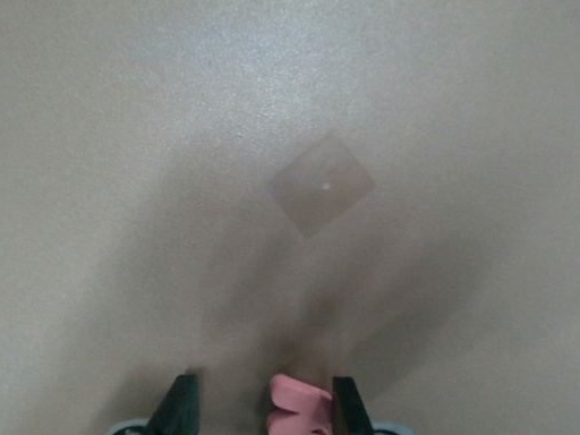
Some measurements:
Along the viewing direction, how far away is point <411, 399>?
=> 6.2 inches
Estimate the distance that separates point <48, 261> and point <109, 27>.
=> 3.2 inches
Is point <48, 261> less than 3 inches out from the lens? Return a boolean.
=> False
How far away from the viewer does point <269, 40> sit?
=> 5.7 inches
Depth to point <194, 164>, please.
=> 5.9 inches
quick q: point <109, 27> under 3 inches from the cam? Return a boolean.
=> False
